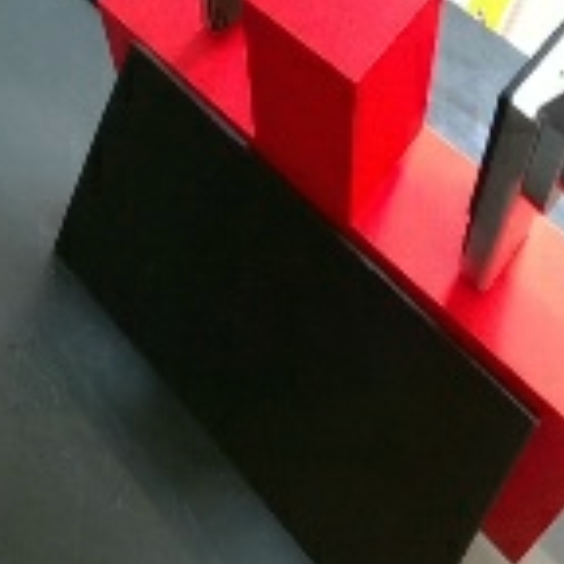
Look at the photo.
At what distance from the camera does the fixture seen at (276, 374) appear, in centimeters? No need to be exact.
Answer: 14cm
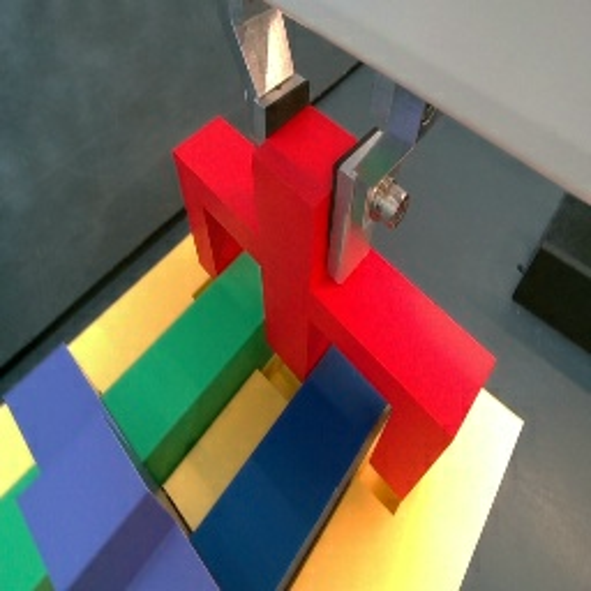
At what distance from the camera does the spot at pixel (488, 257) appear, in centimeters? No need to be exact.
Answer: 33cm
